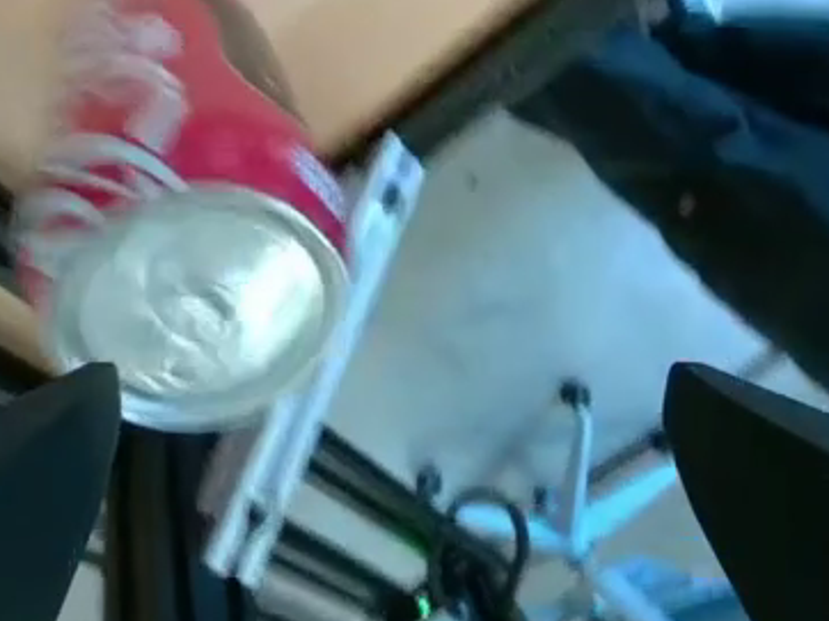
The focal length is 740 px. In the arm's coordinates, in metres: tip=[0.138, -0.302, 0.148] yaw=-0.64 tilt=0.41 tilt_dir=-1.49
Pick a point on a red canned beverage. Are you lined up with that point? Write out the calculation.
Red canned beverage: pixel (177, 237)
Going straight down, the gripper lands at: (315, 249)
Gap right in the image ≈ -0.025 m
Gap up in the image ≈ 0.005 m
Image right, in the arm's axes = (cos(yaw), sin(yaw)) = (cos(-0.64), sin(-0.64)) = (0.802, -0.597)
Image up, in the arm's axes = (-sin(yaw), cos(yaw)) = (0.597, 0.802)
Move = gap right * image right + gap up * image up = -0.025 * (0.802, -0.597) + 0.005 * (0.597, 0.802) = (-0.017, 0.019) m
Target = tip + move = (0.138, -0.302) + (-0.017, 0.019) = (0.121, -0.283) m
Distance to move = sqrt((-0.017)^2 + 0.019^2) = 0.025 m
Lined up (within 0.02 m)? 0.025 >= 0.02, so no
